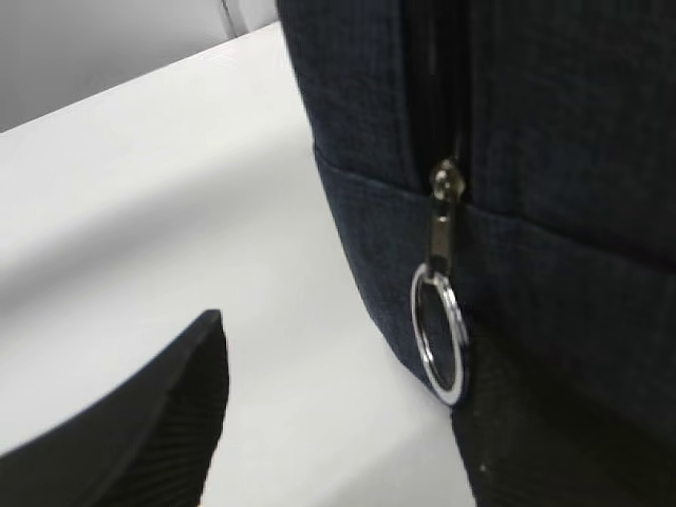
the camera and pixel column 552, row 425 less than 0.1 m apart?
Yes.
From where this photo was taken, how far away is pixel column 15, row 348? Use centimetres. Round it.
Roughly 26 cm.
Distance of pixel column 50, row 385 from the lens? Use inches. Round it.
Roughly 9 in.
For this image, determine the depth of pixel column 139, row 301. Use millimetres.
Roughly 266 mm.
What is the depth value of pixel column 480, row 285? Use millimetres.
Roughly 112 mm.
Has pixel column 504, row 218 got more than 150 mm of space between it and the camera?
No.
